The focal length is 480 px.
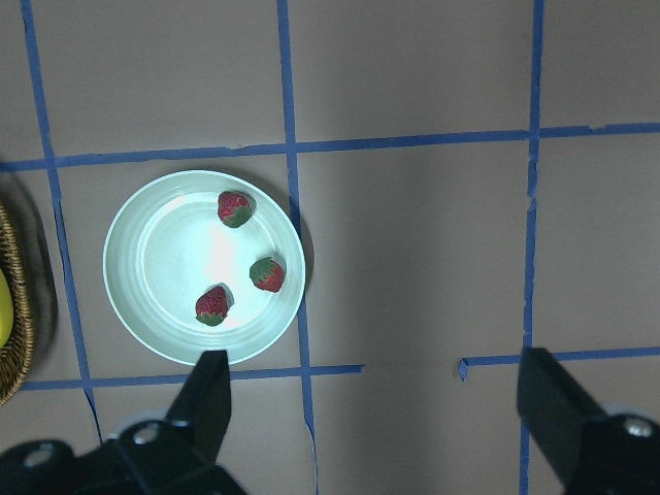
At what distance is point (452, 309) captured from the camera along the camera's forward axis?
50.5 centimetres

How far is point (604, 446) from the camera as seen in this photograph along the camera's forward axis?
9.7cm

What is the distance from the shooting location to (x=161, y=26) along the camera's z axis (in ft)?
1.46

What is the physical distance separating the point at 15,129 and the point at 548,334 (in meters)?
0.57

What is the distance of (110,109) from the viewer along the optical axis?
18.10 inches

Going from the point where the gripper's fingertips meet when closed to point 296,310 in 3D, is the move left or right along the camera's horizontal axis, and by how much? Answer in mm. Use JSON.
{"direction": "left", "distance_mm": 52}

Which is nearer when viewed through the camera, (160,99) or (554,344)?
(160,99)

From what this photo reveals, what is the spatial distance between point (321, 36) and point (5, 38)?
294mm

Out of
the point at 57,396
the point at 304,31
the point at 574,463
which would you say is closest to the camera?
the point at 574,463

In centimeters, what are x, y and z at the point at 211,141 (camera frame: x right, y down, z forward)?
(-12.2, -10.0, 46.7)

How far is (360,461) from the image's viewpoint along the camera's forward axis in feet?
1.78

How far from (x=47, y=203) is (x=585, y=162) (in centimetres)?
53.3

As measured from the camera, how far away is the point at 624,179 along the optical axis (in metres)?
0.48

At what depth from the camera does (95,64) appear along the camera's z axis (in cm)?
45.1

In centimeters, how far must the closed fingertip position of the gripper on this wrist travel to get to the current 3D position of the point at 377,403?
39.2

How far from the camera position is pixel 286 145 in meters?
0.47

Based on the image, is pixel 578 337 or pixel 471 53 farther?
pixel 578 337

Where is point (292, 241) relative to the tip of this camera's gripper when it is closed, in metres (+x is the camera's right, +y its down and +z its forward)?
(-0.056, -0.042, 0.310)

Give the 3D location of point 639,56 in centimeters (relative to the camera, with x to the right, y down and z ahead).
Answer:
(28.6, -17.9, 45.5)

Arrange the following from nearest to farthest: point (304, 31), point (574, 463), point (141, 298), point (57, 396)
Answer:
point (574, 463)
point (304, 31)
point (141, 298)
point (57, 396)

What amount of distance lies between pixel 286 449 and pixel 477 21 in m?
0.48

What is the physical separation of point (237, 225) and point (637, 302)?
0.42 metres

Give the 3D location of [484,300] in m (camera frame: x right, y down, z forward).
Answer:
(0.152, 0.057, 0.503)

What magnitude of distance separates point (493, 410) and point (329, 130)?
1.145 feet

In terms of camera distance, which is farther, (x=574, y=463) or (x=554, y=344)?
(x=554, y=344)

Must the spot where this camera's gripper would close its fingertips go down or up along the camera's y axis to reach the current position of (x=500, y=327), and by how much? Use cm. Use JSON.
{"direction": "down", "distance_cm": 4.8}

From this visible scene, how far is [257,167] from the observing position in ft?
1.55
